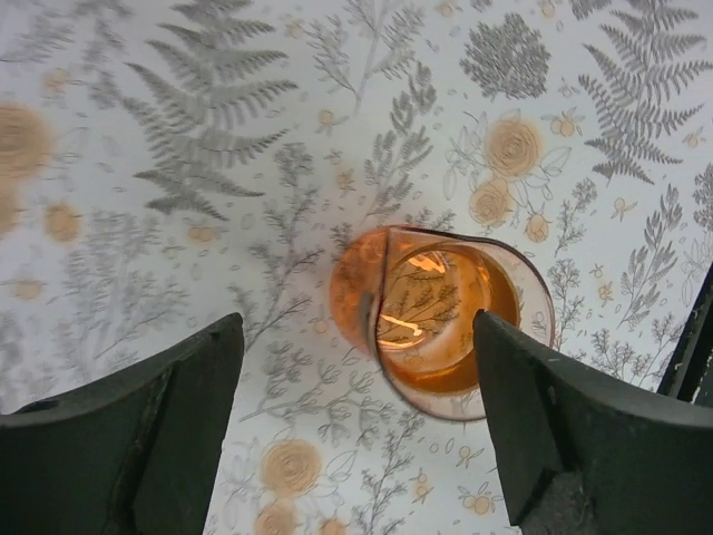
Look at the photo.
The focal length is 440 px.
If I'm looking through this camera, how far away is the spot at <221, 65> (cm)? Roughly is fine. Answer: 27cm
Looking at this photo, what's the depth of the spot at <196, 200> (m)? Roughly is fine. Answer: 0.27m
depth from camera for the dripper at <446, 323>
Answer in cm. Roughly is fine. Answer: 30cm
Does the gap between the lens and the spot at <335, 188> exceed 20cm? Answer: Yep
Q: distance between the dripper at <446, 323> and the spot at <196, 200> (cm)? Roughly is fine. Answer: 18cm
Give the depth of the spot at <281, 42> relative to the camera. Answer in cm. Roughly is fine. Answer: 27cm
